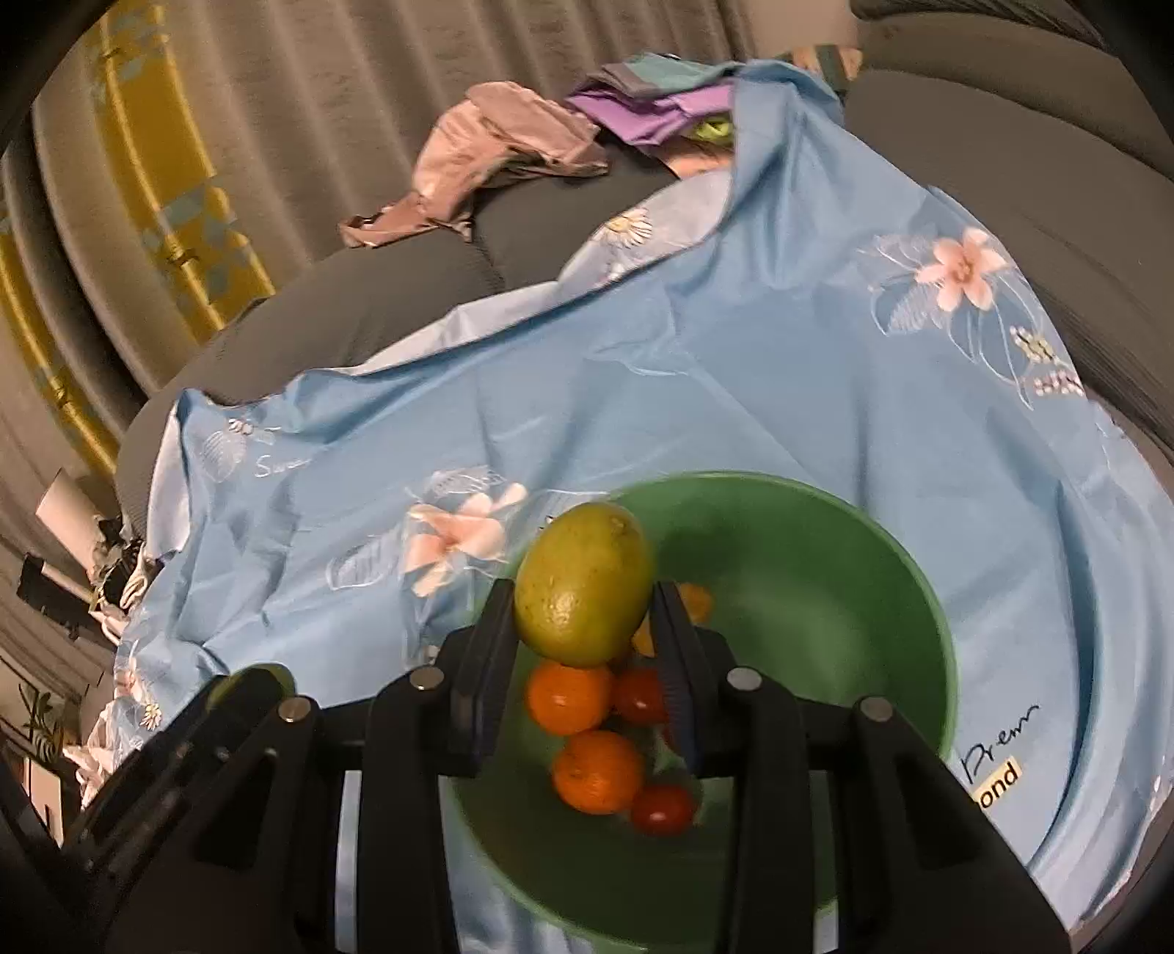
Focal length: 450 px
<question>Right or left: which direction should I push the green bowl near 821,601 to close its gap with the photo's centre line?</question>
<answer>left</answer>
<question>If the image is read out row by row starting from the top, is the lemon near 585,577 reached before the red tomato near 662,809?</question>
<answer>yes</answer>
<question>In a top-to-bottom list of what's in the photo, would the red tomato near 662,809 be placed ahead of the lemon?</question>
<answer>no</answer>
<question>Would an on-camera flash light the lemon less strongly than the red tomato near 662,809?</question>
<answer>no</answer>
